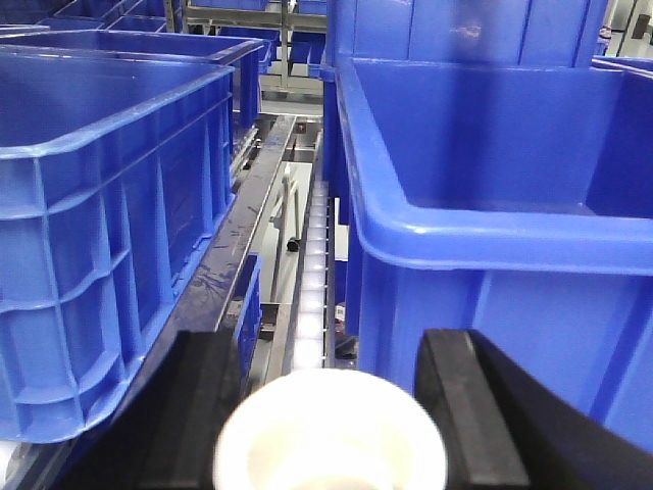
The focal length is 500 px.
Say the depth of the point at (333,435). Report lengths in cm. Digits only.
8.7
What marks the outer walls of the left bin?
Raised vertical ribs.
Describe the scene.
Blue plastic bins stand on a rack with metal rails running between them. More blue bins and rack parts can be seen further back. A blurry white rounded object and dark gripper parts are at the bottom of the view.
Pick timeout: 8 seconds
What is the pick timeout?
8 seconds
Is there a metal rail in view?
Yes, there is.
